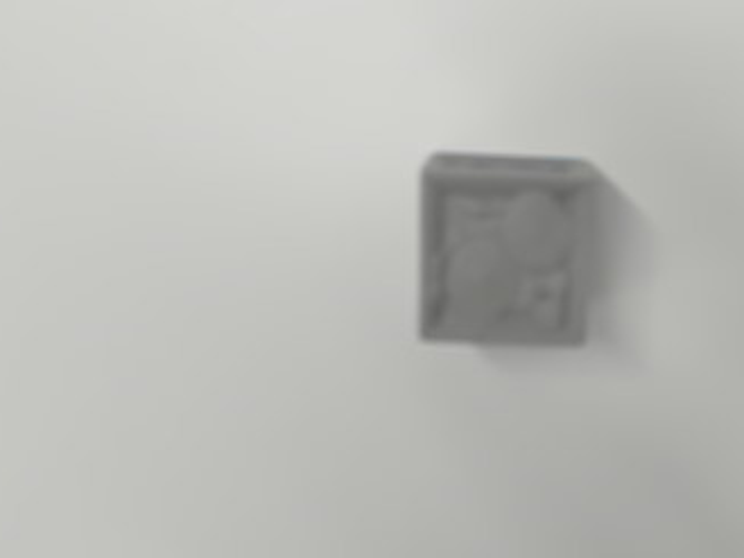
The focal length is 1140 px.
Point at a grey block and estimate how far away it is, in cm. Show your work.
Location: (505, 220)
Opposite edges: (421, 249), (591, 249)
Size in pixels = 591 - 421 = 170 px
Physical size ≈ 5.3 cm
Depth = focal length · physical size / size in pixels = 1140 · 5.3 / 170 = 35.5 cm
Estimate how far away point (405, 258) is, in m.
0.41
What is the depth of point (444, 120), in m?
0.40
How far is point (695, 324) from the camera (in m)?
0.41
